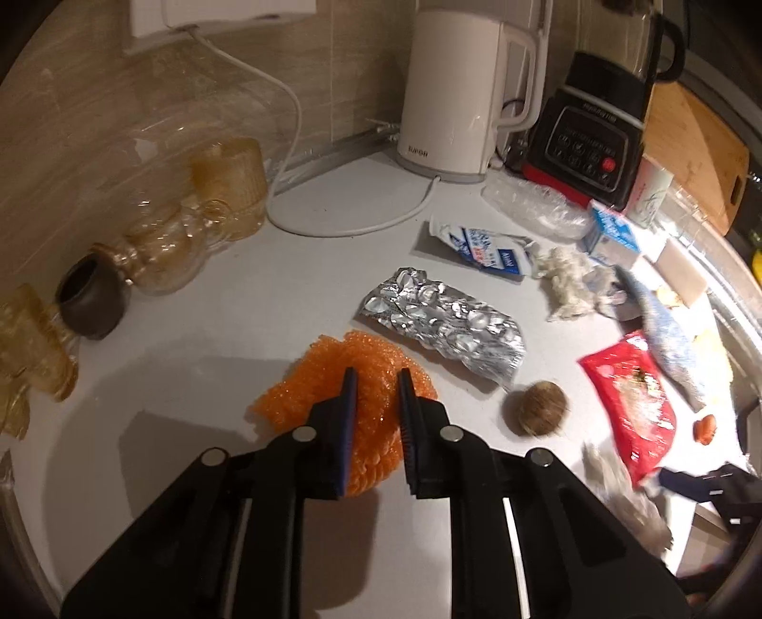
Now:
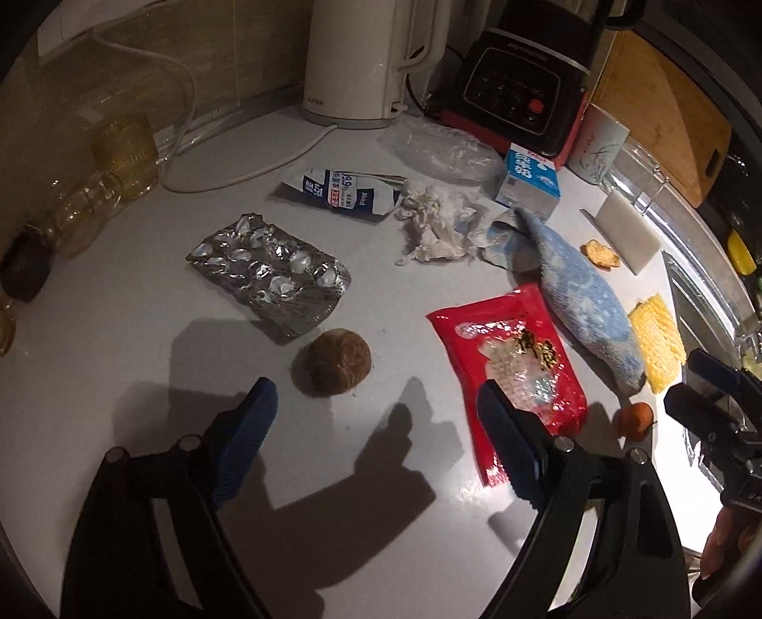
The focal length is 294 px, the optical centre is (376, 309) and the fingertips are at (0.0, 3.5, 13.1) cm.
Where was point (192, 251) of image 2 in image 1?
[363, 305]
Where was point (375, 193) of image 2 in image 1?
[514, 254]
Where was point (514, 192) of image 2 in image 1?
[606, 249]
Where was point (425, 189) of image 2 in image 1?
[550, 251]
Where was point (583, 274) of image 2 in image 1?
[668, 319]
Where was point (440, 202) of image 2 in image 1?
[570, 265]
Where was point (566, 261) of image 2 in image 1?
[658, 310]
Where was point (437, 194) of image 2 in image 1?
[565, 255]
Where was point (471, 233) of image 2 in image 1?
[599, 293]
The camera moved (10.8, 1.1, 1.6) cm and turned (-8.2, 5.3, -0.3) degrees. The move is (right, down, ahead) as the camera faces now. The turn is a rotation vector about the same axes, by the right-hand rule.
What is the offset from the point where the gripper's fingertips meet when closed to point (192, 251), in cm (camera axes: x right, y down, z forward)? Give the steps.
Same point in image 1: (363, 305)
Lens distortion: too large to triangulate
Depth ≈ 18.1 cm
Right of the camera ≈ -13.4 cm
Down from the camera ≈ -4.2 cm
From the fingertips = (right, down, depth) − fingertips = (-13.4, -4.2, 18.1) − (0.0, 3.5, 13.1) = (-13.4, -7.7, 5.0) cm
Would closing now pinch that exact spot? no
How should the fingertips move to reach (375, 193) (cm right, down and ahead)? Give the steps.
Same point in image 1: (514, 254)
Lens distortion: too large to triangulate
Depth ≈ 23.4 cm
Right of the camera ≈ -0.1 cm
Down from the camera ≈ -9.8 cm
From the fingertips = (right, down, depth) − fingertips = (-0.1, -9.8, 23.4) − (0.0, 3.5, 13.1) = (-0.1, -13.3, 10.3) cm
Would closing now pinch that exact spot? no
